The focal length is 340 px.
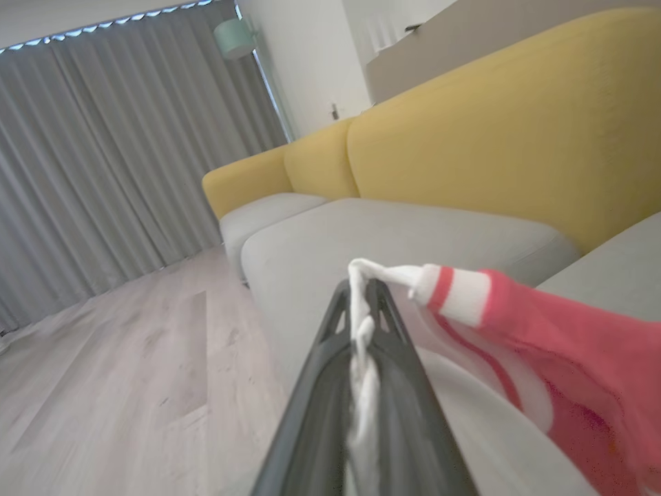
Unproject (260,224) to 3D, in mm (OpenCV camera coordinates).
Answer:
(-321, -109, 1599)

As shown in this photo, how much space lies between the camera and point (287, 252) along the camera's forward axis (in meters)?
0.950

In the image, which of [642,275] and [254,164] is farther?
[254,164]

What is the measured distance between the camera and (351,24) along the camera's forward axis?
5.376ft

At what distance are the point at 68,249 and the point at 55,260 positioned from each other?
0.140 meters

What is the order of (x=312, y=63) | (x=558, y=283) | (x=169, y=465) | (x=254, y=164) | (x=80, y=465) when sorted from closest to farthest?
(x=558, y=283), (x=169, y=465), (x=80, y=465), (x=312, y=63), (x=254, y=164)

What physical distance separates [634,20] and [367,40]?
1.364 meters

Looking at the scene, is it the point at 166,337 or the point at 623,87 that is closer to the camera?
the point at 623,87

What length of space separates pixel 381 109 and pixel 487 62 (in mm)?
499

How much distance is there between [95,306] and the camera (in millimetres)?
2754

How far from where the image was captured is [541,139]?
0.613 metres

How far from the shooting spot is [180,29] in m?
3.071

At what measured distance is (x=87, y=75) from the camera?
2.903 metres

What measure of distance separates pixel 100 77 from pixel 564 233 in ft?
11.778

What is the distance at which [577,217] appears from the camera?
0.599 meters

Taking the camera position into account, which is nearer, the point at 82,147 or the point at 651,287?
the point at 651,287

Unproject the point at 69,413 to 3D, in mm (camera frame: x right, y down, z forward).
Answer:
(-978, 622, 1276)

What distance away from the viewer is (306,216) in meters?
1.306

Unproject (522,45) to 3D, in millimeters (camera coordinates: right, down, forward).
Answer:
(390, -413, 656)

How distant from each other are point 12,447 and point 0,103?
2802 millimetres

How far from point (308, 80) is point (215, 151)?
1.352 meters

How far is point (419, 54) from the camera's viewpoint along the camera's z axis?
1.290 metres

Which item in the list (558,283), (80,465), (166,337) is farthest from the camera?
(166,337)
